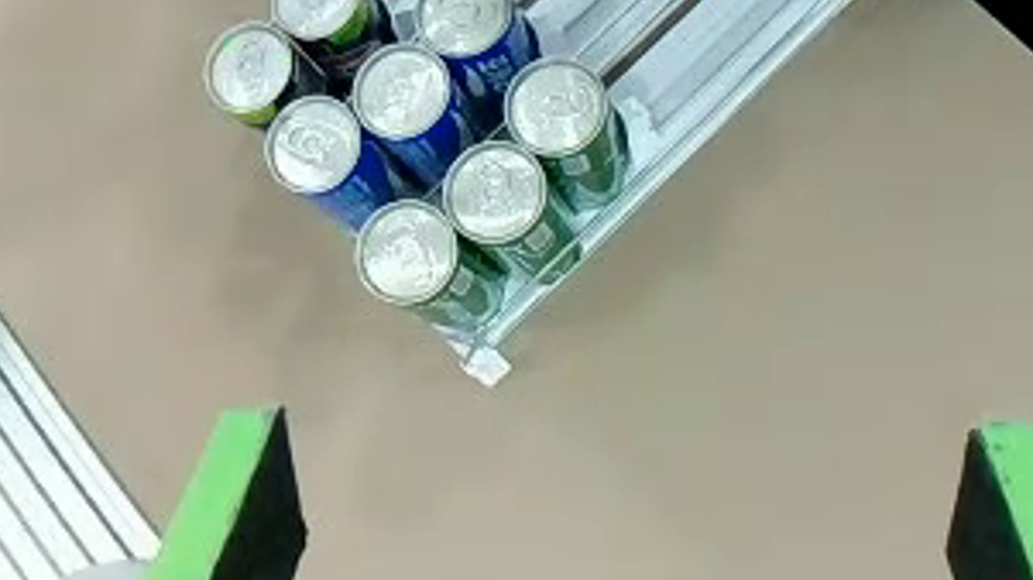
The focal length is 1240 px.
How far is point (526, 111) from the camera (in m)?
0.61
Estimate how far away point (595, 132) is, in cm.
61.1
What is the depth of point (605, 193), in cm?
69.9
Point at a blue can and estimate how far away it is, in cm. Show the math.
Position in the image: (320, 156)
Edge pixels: (302, 193), (363, 132)
Span in the image = sqrt((363 - 302)^2 + (193 - 132)^2) = 86 px
Physical span ≈ 4.4 cm
Depth = focal length * physical span / span in the image = 1240 * 4.4 / 86 = 63.4 cm
